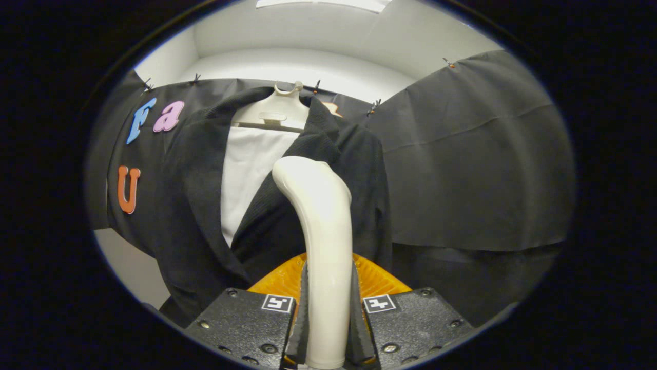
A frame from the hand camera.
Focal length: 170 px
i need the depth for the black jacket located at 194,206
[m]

0.142

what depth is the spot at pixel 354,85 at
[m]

0.843

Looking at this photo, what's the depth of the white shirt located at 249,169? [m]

0.200

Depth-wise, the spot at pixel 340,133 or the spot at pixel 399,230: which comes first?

spot at pixel 340,133

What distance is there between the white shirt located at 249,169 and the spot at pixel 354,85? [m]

0.995

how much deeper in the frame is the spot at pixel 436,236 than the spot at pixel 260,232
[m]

0.200

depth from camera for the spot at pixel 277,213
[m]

0.187

